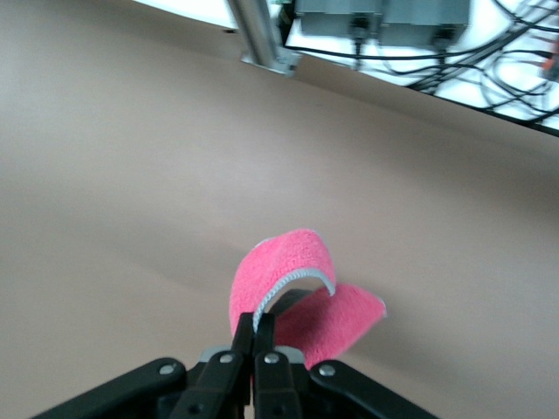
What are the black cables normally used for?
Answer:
They are normally used to carry power or signals between devices.
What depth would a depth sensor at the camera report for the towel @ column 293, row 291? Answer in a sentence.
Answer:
I'd estimate 234 millimetres.
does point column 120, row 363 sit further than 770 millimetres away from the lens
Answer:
no
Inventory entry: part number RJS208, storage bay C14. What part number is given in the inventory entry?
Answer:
The part number is RJS208.
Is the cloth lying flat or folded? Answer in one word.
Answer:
Folded
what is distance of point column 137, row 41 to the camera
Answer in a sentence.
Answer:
It's about 576 millimetres away.
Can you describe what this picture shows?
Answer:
A black gripper holds a pink cloth with a pale stitched edge above a plain beige surface, with grey boxes and tangled black cables in the top right corner.
